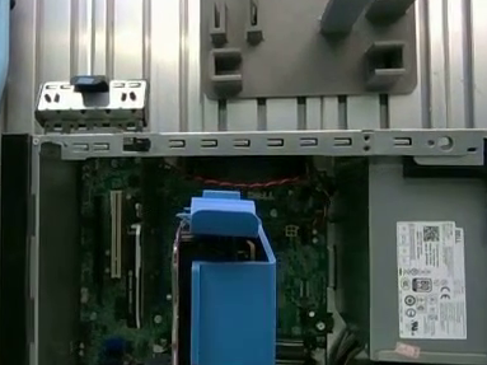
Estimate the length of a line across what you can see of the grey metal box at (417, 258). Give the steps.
Physical span ~ 12.3 cm
Edge pixels: (417, 177), (417, 361)
Span in the image = 361 - 177 = 184 px
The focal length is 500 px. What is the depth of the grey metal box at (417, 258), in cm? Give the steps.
Distance = focal length * physical span / span in the image = 500 * 12.3 / 184 = 33.4 cm
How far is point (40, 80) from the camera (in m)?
0.545
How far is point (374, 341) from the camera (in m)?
0.336
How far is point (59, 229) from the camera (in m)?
0.427
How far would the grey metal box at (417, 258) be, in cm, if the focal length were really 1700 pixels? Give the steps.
Distance = focal length * physical span / span in the image = 1700 * 12.3 / 184 = 113.6 cm
